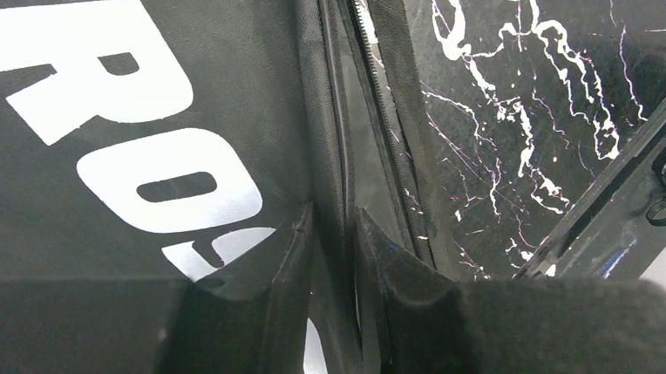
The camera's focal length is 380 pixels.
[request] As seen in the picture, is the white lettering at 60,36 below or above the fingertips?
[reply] Above.
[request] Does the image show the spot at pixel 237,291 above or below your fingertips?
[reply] Below.
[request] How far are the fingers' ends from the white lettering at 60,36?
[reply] About 118 mm.
